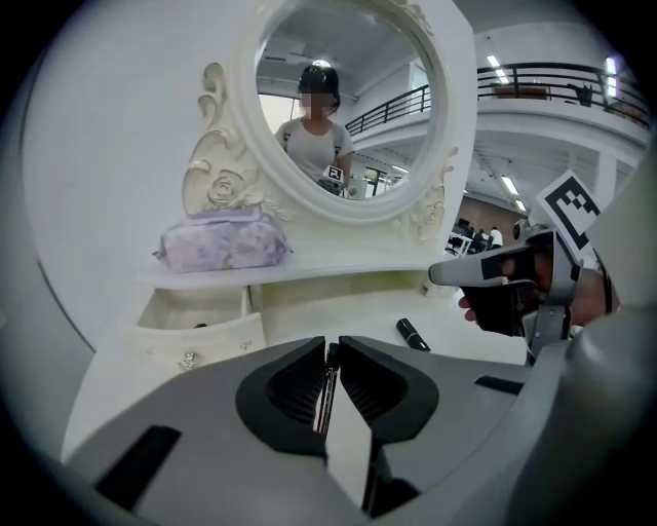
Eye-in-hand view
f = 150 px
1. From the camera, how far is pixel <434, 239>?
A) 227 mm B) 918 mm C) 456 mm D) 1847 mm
C)
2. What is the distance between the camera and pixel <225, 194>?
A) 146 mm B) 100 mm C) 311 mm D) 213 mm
D)
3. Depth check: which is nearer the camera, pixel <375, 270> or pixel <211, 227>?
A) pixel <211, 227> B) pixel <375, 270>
A)
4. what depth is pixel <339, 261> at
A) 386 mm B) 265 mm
B)
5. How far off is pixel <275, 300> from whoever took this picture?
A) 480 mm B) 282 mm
B)
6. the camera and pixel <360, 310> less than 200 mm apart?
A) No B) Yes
A)
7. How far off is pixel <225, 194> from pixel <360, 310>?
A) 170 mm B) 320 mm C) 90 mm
B)
